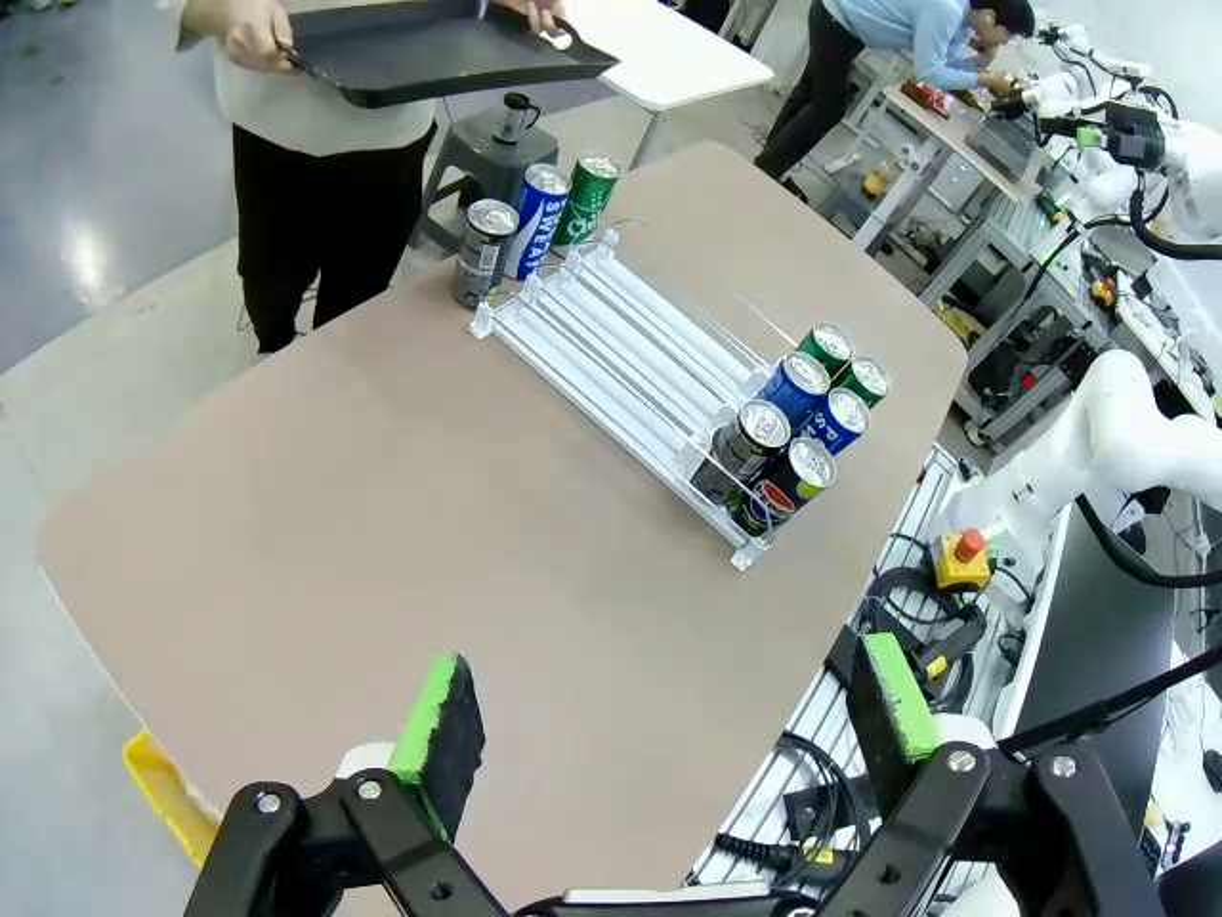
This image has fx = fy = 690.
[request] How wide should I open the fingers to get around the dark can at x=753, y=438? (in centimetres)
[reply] 5.4
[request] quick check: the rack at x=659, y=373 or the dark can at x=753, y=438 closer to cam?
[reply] dark can
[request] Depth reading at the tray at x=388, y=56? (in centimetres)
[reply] 64.0
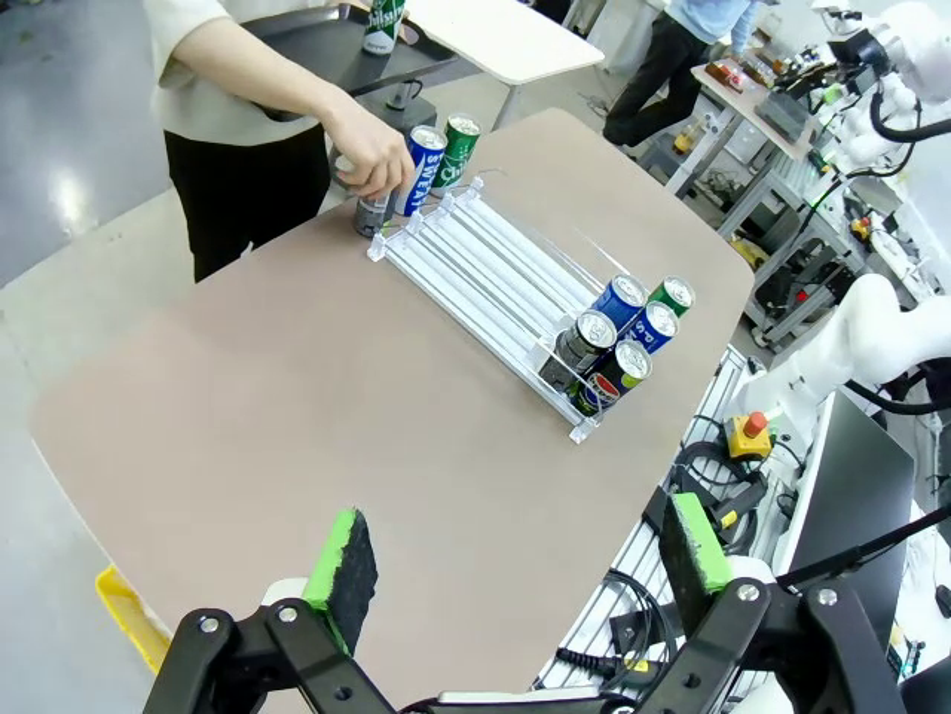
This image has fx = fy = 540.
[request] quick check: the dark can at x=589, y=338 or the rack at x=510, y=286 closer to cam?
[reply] dark can
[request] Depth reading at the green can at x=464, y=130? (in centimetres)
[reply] 73.0
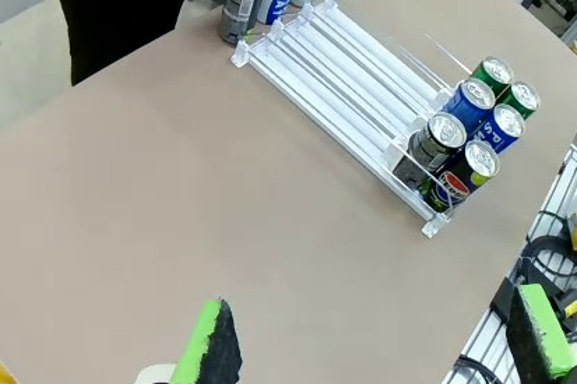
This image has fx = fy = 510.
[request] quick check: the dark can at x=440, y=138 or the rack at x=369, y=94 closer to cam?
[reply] dark can
